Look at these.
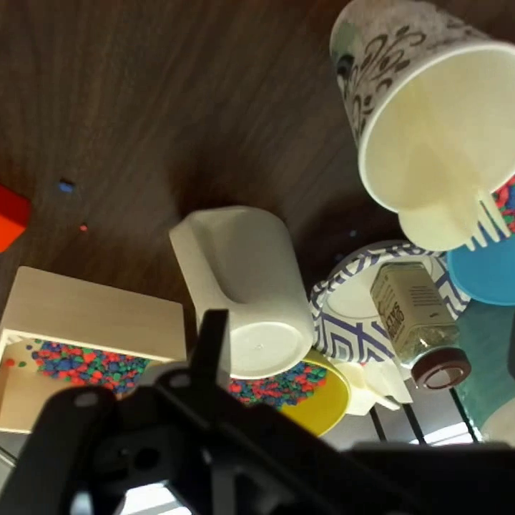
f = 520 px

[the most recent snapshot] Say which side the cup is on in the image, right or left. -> right
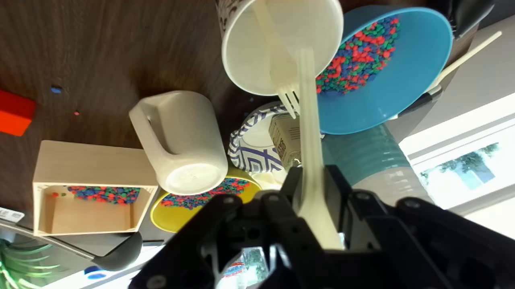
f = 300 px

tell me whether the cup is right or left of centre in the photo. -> left
